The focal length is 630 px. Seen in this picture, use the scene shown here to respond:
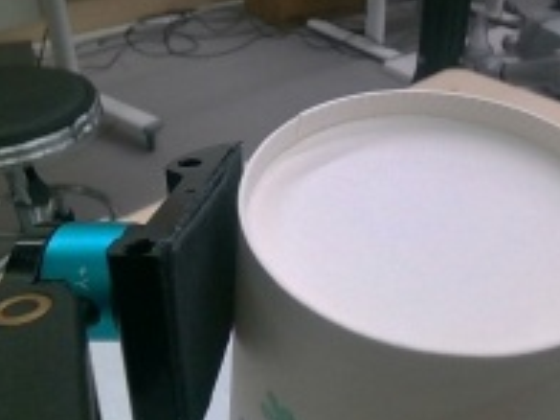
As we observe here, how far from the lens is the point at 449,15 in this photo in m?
1.314

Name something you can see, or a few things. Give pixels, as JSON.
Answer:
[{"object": "top paper cup", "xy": [432, 315]}]

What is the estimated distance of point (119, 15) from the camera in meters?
2.615

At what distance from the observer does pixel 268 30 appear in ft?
8.380

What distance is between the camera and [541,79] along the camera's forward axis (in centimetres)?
181.7

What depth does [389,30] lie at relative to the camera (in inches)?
97.41

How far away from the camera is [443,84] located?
65.6cm

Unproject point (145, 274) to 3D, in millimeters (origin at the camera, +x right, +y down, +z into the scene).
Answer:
(-15, 7, 76)

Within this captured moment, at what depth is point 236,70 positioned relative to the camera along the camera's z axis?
223.6 cm

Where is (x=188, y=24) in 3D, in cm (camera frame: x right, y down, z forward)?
(-37.0, -76.7, 261.8)

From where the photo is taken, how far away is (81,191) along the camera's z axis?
5.010 ft
